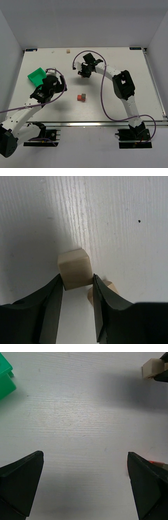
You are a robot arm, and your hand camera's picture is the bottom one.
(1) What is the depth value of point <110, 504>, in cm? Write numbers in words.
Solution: Twenty-nine centimetres
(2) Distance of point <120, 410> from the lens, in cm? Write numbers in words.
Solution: Thirty centimetres
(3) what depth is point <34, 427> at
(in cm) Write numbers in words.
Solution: Twenty-seven centimetres
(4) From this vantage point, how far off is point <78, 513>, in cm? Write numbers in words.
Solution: Twenty-eight centimetres
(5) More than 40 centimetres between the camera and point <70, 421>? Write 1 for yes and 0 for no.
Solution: 0
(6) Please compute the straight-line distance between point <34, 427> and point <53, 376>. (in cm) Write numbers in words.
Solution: Ten centimetres
